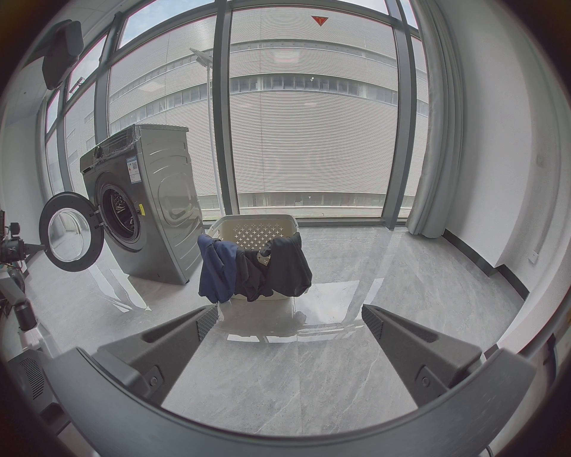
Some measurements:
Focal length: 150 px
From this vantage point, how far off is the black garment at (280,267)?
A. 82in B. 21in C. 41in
B
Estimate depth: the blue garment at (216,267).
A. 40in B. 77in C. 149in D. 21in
D
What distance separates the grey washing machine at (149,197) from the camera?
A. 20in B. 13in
A
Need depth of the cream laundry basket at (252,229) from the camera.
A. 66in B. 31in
B
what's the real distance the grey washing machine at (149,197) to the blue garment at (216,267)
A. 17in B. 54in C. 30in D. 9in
A
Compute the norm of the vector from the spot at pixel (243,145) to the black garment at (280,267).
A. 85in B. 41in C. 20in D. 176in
B
